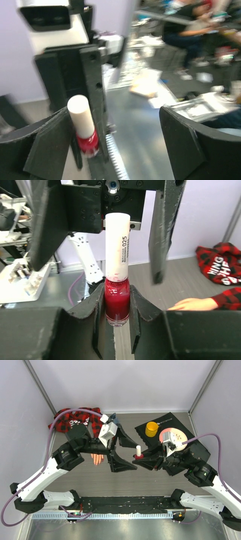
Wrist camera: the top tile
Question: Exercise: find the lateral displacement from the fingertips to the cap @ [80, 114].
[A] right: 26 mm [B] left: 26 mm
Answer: [B]

